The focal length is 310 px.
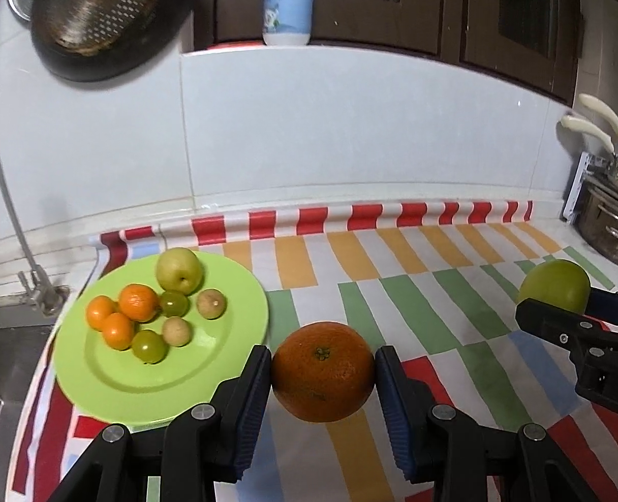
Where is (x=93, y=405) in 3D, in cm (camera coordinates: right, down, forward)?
(-16.8, 11.3, 17.5)

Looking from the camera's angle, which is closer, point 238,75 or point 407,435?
point 407,435

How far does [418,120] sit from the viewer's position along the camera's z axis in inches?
15.26

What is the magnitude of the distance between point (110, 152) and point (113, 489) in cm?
39.6

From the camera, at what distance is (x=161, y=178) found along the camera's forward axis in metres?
0.363

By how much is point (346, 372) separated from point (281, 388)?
0.080 ft

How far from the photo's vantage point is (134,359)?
232mm

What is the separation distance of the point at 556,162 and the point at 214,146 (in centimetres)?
62.3

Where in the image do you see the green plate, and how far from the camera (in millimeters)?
(235,335), 253 millimeters

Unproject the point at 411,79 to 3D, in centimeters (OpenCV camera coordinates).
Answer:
(13.2, -23.0, 35.3)

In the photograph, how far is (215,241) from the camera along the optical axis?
400mm

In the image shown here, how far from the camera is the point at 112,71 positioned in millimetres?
262

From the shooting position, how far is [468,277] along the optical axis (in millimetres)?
345

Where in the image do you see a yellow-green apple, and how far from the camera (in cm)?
[178,269], 28.6 cm

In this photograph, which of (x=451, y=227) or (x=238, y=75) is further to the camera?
(x=451, y=227)

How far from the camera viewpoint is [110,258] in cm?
37.4

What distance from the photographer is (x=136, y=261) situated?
33.2cm

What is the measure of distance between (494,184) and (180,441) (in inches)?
22.19

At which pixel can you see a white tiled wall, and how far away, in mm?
[351, 132], 383 mm

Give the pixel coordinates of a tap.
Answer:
[8, 205]
